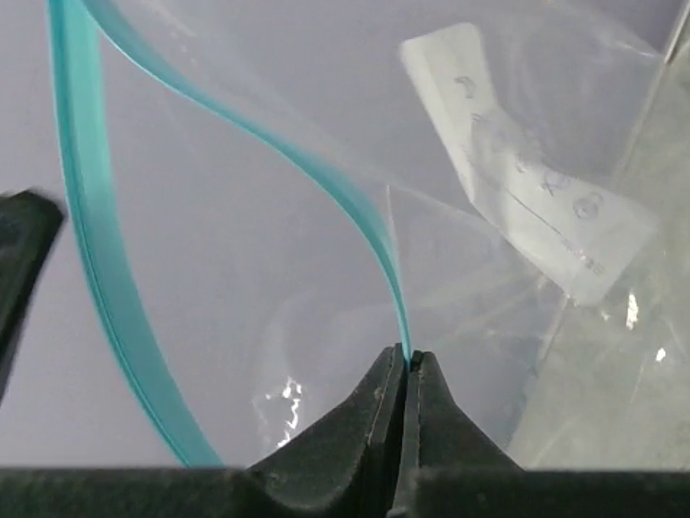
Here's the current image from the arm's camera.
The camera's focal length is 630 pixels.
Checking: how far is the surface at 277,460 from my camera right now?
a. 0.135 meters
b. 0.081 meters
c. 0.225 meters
b. 0.081 meters
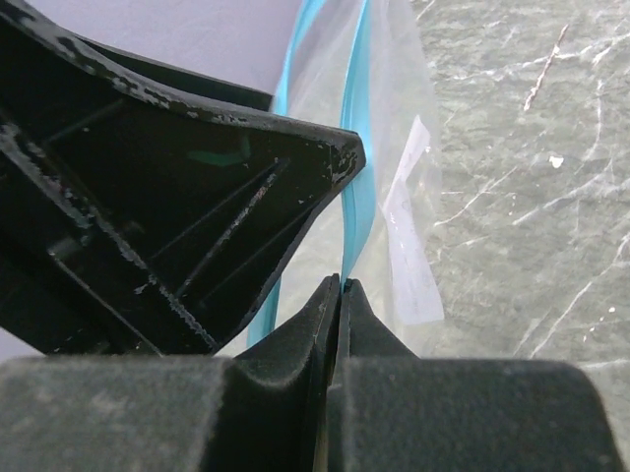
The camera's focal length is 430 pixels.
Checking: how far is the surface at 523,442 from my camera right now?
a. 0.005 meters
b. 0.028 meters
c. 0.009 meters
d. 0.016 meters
b. 0.028 meters
